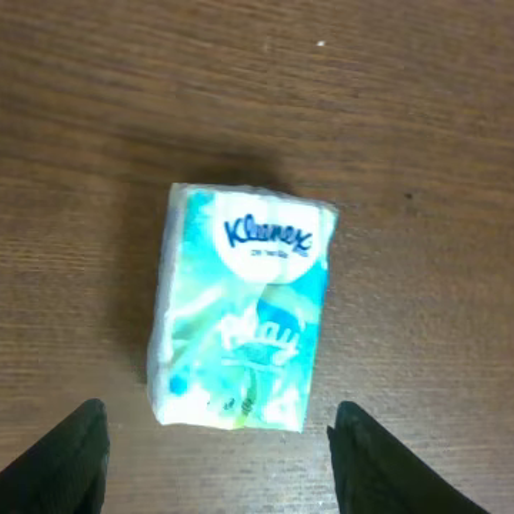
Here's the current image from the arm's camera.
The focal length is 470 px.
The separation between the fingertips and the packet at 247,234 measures 5.5 cm.
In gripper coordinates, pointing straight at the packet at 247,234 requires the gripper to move up.
